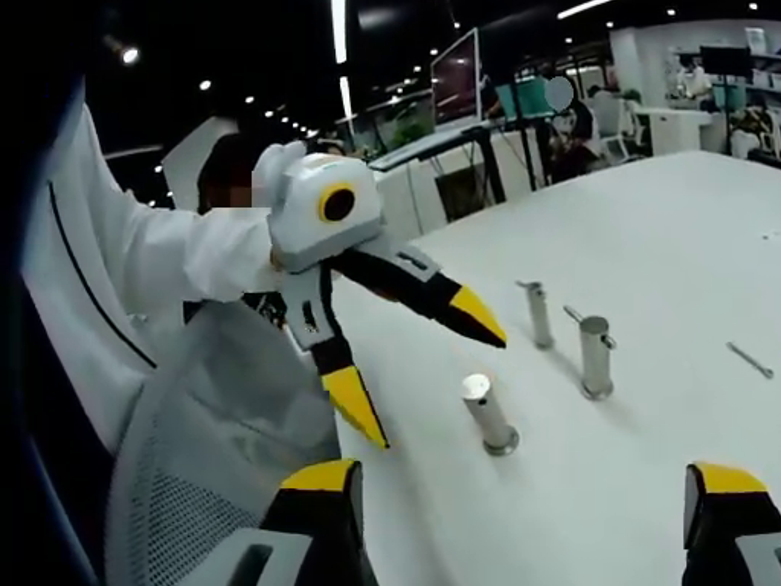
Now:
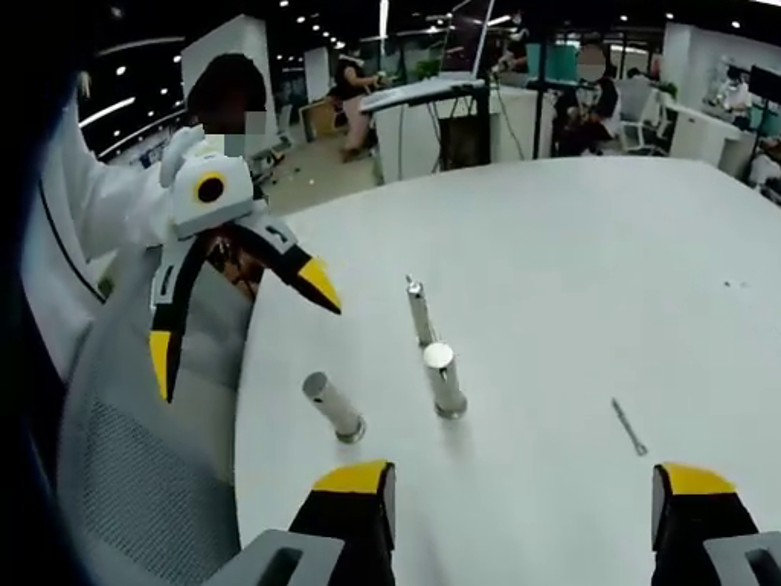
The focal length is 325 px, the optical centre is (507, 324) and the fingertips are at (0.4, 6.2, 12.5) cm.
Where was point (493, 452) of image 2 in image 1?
[652, 414]
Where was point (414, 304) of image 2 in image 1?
[534, 304]
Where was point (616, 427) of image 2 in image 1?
[738, 364]
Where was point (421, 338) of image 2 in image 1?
[541, 341]
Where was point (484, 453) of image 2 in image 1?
[645, 418]
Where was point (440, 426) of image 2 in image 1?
[594, 409]
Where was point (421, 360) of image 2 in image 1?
[552, 358]
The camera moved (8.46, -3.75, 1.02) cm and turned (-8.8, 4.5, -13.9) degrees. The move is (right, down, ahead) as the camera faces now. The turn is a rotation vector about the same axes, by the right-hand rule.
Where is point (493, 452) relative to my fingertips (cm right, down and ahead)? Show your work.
In image 1: (652, 414)
Lens distortion: too large to triangulate
Depth by eye ≈ 21.7 cm
Right of the camera ≈ -1.0 cm
Down from the camera ≈ 9.0 cm
Offset = (right, down, depth) - fingertips = (-1.0, 9.0, 21.7) - (0.4, 6.2, 12.5) = (-1.4, 2.8, 9.2) cm
Between the fingers? no
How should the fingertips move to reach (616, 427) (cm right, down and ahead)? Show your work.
In image 1: (738, 364)
Lens distortion: too large to triangulate
Depth by eye ≈ 23.0 cm
Right of the camera ≈ 8.3 cm
Down from the camera ≈ 7.9 cm
Offset = (right, down, depth) - fingertips = (8.3, 7.9, 23.0) - (0.4, 6.2, 12.5) = (7.9, 1.7, 10.5) cm
Between the fingers? no
